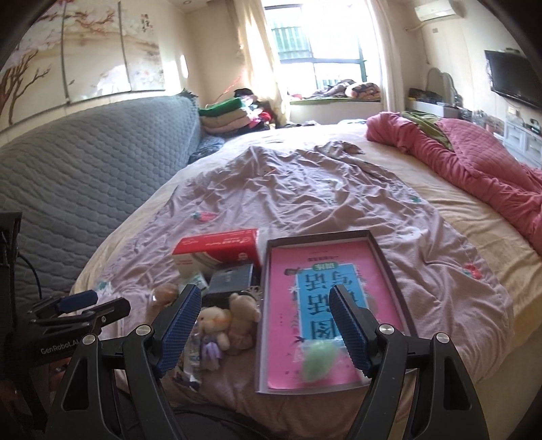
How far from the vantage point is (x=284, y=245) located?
0.443 meters

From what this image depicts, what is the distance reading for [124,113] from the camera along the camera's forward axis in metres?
0.806

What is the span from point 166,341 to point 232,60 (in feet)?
10.375

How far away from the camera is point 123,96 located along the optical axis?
3.138 ft

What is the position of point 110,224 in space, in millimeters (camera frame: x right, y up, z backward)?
(-642, 30, -681)

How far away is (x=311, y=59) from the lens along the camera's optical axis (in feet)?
8.399

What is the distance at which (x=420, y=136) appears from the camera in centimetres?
74.1

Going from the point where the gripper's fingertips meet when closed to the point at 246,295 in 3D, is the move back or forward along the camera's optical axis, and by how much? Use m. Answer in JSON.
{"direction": "forward", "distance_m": 0.172}

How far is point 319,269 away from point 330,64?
377.6 centimetres

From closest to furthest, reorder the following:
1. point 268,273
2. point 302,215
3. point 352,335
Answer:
point 352,335 → point 268,273 → point 302,215

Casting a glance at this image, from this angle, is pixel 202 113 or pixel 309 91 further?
pixel 309 91

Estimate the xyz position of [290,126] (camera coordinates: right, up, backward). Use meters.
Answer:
(0.287, 1.284, -2.302)

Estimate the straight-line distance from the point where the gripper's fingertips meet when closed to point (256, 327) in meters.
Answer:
0.199

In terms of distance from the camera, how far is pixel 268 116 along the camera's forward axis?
219.6 centimetres

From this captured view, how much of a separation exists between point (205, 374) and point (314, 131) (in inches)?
63.70

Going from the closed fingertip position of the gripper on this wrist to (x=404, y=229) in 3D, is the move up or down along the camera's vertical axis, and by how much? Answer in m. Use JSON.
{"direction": "up", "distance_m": 0.043}

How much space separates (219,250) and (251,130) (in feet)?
5.895

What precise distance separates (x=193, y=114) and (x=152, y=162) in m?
0.839

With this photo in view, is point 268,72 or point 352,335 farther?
point 268,72

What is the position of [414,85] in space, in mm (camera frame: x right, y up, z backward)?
(2265, 2257, -1997)

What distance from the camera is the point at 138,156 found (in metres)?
0.906

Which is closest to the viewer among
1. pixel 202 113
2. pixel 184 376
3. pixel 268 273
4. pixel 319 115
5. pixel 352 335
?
pixel 352 335

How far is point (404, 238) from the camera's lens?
397mm

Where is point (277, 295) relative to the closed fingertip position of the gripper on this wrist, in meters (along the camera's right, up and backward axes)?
(0.017, -0.076, -0.226)

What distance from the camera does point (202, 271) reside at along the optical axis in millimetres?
390

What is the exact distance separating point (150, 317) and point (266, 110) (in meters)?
2.676
